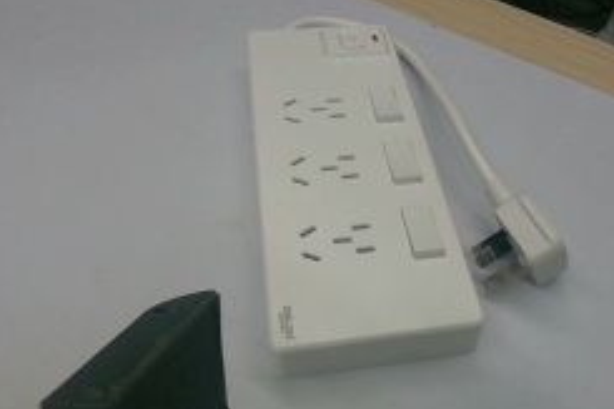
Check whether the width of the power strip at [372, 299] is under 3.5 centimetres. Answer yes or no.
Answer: no
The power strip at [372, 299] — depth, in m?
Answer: 0.220 metres
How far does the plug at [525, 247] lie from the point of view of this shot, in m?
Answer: 0.232 metres
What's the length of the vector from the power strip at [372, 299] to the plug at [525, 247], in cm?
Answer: 6.9 centimetres
